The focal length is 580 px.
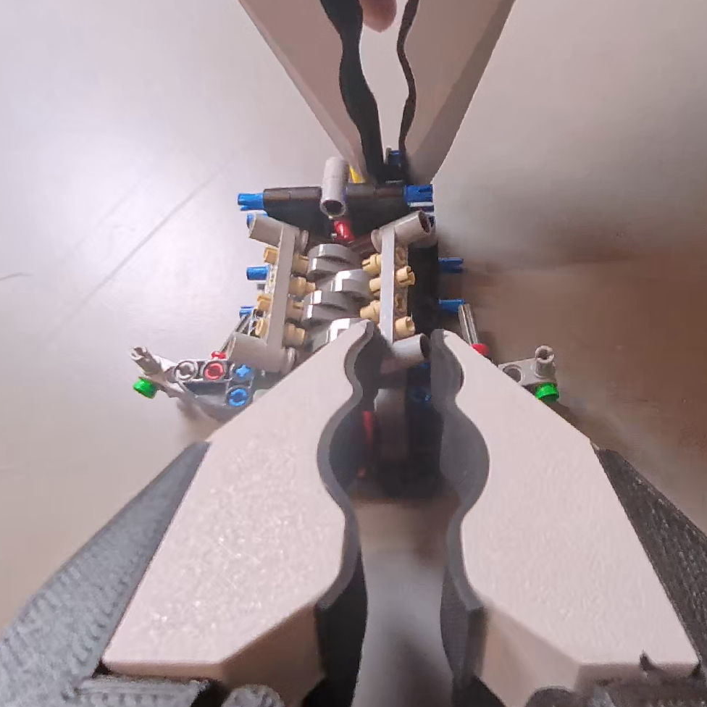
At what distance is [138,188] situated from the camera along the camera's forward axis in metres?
0.24

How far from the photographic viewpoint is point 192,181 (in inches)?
9.32

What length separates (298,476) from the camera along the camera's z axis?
0.294ft

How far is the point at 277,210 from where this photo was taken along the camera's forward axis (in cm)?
17.3

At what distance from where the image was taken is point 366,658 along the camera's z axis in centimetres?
14.4

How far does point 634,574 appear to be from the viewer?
69 mm

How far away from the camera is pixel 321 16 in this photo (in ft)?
0.46

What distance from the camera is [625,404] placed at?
163 mm

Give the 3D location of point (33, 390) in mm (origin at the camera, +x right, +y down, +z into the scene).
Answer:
(-103, 13, 203)

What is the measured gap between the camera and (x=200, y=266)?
0.22 m
